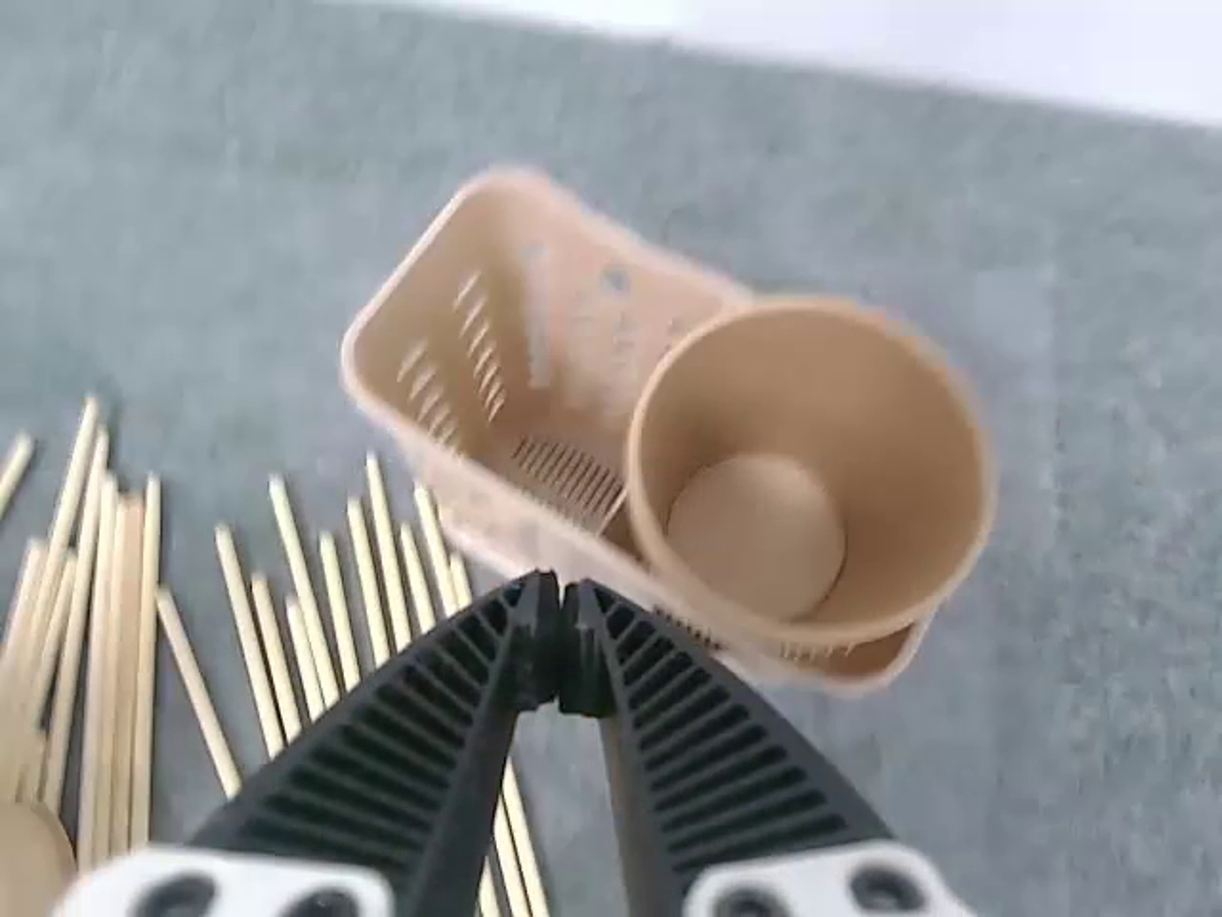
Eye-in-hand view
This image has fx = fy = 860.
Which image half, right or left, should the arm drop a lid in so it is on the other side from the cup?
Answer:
Left
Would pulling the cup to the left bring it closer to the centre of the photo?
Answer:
Yes
